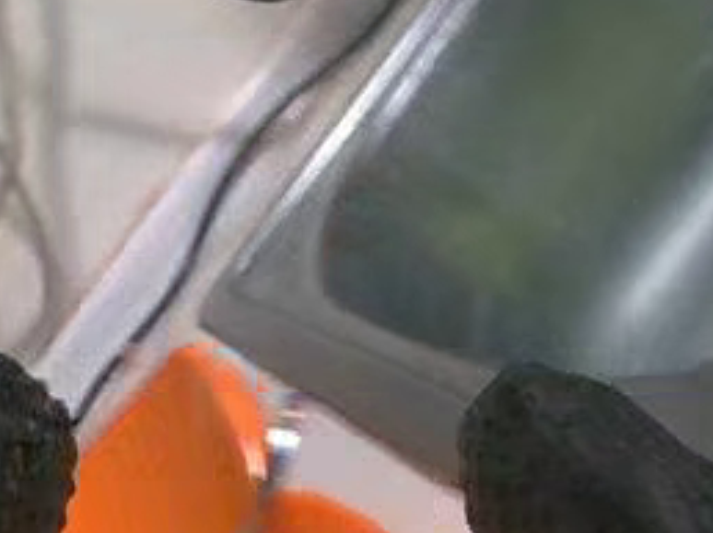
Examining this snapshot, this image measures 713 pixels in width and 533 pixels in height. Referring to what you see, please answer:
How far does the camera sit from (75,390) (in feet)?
1.910

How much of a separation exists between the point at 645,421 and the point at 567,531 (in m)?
0.011

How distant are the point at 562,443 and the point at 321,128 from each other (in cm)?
51.2

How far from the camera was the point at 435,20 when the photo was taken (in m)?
0.553

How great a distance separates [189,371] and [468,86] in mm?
302

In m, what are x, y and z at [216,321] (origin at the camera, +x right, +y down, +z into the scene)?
(-0.065, 0.027, 0.509)

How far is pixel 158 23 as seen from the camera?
0.603 meters

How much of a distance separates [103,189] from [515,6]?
9.07 inches

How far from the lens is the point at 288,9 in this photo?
2.051ft

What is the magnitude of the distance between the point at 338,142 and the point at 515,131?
0.085 meters

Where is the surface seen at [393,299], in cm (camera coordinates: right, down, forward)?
(1.4, 1.5, 47.9)

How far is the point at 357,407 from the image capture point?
1.152 ft

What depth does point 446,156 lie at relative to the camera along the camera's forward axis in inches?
21.21

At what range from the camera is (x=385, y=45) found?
59.7 cm

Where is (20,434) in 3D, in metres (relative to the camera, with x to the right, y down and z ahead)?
(-0.027, 0.014, 0.086)

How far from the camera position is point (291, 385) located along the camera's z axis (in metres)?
0.407

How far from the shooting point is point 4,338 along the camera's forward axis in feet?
1.919

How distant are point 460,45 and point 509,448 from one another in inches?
18.26
